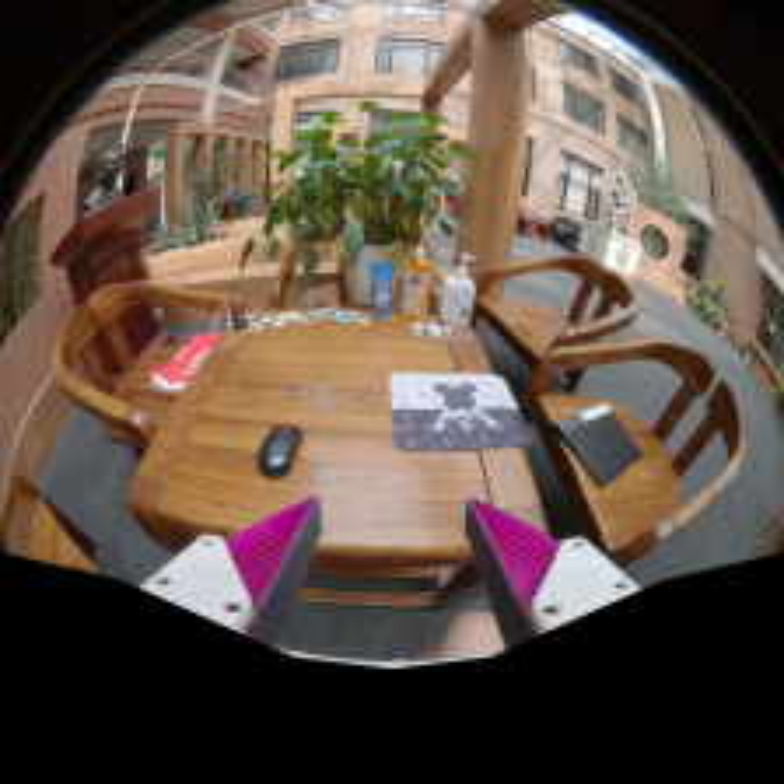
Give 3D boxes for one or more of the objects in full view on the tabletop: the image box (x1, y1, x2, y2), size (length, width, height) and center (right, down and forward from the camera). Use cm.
black computer mouse: [259, 424, 304, 480], [8.9, 5.3, 2.7], [-17.3, 9.2, 44.8] cm

